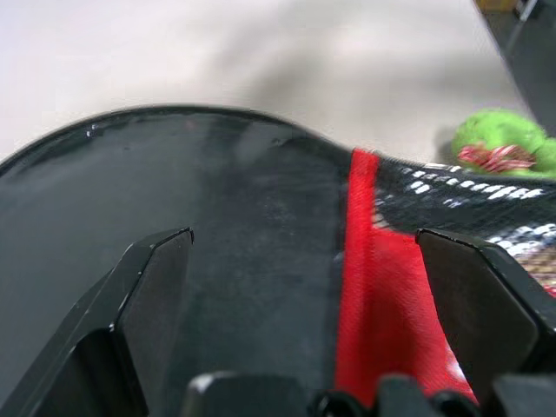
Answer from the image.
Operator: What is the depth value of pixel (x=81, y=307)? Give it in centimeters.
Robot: 6.2 cm
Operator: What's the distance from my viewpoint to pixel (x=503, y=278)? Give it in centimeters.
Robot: 6.8 cm
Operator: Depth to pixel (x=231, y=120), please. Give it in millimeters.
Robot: 203 mm
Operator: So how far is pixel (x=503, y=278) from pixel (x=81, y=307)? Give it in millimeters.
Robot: 82 mm
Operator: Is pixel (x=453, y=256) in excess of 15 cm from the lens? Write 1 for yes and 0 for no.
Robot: 0
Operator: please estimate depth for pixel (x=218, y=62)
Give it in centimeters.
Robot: 25.4 cm
